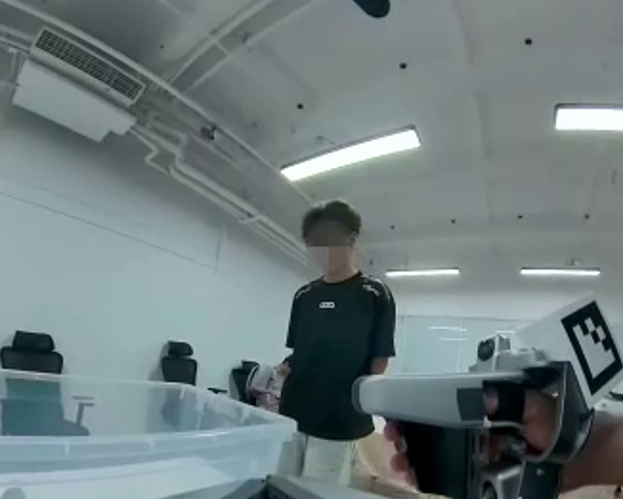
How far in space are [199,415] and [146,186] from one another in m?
2.834

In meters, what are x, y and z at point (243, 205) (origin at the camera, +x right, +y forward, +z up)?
(-0.713, 3.119, 0.488)

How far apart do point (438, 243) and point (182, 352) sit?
15.361ft

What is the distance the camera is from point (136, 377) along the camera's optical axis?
2258mm

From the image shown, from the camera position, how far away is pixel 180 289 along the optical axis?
2.916m

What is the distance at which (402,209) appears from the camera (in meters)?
4.734

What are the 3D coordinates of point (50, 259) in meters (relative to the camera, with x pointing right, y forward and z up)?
(-2.135, 1.870, 0.061)

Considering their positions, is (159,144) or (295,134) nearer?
(159,144)

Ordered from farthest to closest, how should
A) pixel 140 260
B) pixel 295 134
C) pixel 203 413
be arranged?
pixel 295 134
pixel 140 260
pixel 203 413

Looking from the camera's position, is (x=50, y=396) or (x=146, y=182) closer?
(x=50, y=396)

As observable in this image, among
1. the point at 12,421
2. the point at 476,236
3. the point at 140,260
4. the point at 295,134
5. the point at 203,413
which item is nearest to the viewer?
the point at 12,421

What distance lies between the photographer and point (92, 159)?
7.668 feet

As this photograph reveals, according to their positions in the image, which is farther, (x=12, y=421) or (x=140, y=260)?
(x=140, y=260)

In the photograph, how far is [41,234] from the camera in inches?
72.42

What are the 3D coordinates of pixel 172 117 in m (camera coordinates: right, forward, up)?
(-1.227, 2.539, 1.294)

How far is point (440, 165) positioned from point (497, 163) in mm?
713

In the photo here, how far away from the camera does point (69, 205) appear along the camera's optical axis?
82.34 inches

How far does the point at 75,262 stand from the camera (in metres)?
2.044

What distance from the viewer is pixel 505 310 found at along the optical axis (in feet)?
16.158

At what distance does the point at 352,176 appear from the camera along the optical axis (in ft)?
13.416

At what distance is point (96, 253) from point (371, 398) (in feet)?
9.360

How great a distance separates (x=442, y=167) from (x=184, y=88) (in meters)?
3.038

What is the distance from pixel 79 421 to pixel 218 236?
3187mm
